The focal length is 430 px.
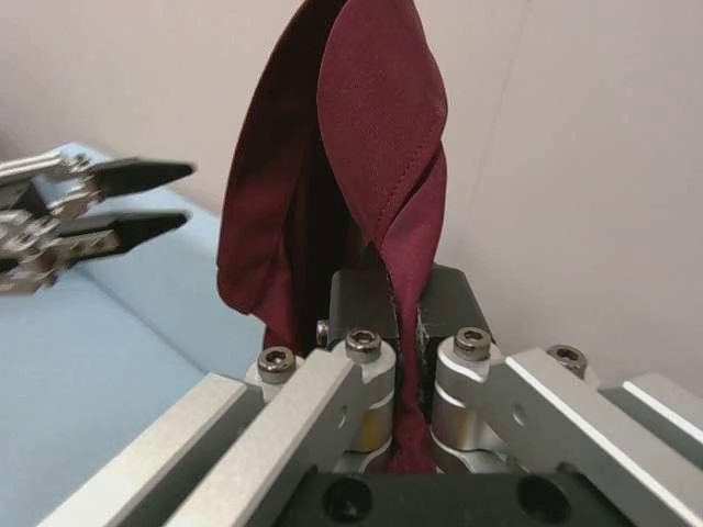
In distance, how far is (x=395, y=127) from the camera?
0.15 metres

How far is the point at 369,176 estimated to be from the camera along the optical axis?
15.9 cm

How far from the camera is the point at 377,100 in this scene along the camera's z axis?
0.15m

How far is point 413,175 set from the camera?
151 millimetres

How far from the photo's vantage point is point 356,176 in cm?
16.3

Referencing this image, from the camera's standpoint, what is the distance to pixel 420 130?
15.1 centimetres

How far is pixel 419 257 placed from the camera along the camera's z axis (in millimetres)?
146
